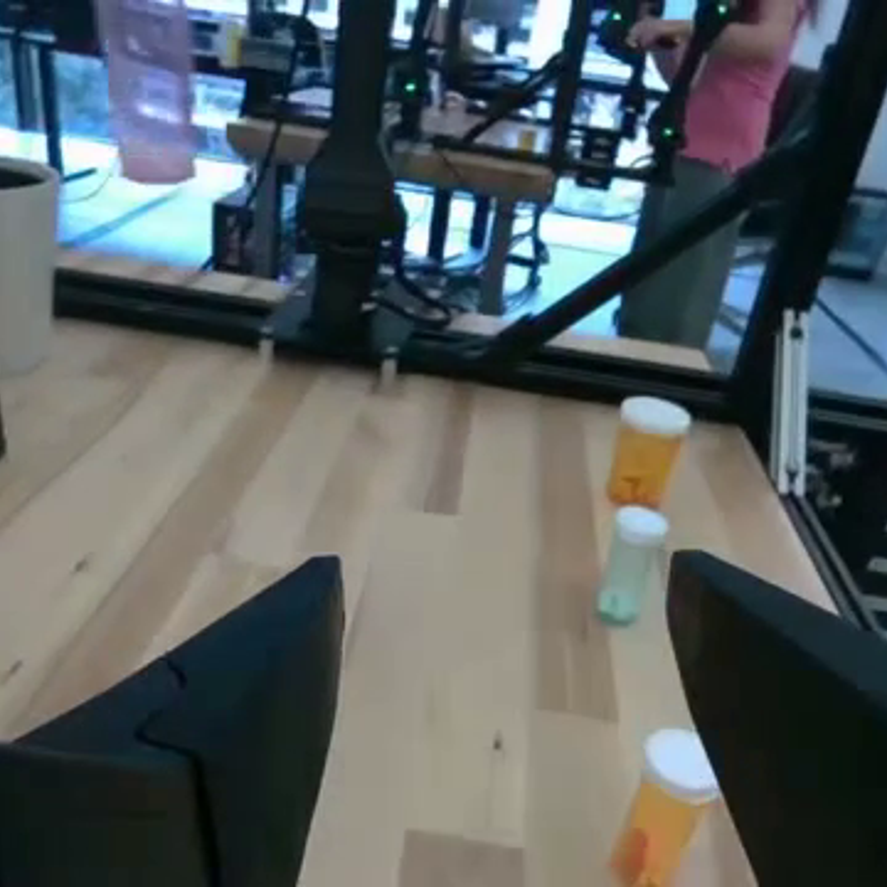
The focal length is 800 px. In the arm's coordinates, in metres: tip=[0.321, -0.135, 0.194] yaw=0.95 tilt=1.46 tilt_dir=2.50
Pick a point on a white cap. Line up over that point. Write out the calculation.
White cap: pixel (673, 750)
Where the gripper would land: below the image
Error right in the image: about 0.099 m
Error up in the image: about 0.113 m
Image right, in the arm's axes = (cos(yaw), sin(yaw)) = (cos(0.95), sin(0.95)) = (0.582, 0.813)
Image up, in the arm's axes = (-sin(yaw), cos(yaw)) = (-0.813, 0.582)
Move = error right * image right + error up * image up = 0.099 * (0.582, 0.813) + 0.113 * (-0.813, 0.582) = (-0.034, 0.146) m
Target = tip + move = (0.321, -0.135) + (-0.034, 0.146) = (0.287, 0.011) m
Distance to move = sqrt((-0.034)^2 + 0.146^2) = 0.150 m
Already lined up (within 0.02 m)? 0.150 >= 0.02, so no
